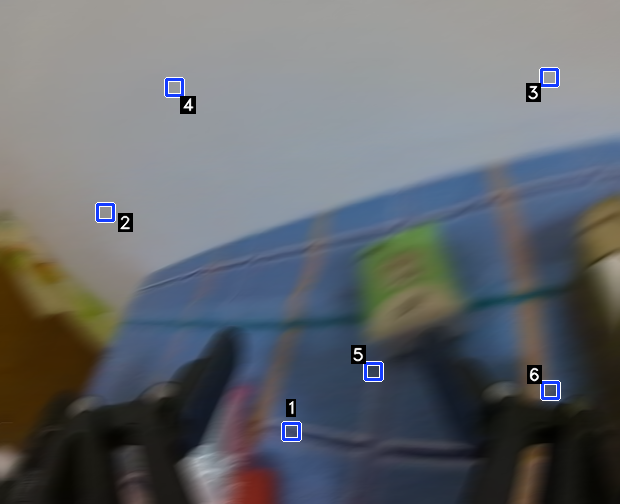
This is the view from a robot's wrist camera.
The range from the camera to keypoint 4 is 24.6cm.
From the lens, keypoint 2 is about 44.2cm away.
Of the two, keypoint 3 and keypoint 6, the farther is keypoint 3.
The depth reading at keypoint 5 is 16.9cm.
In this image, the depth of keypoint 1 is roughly 16.7cm.
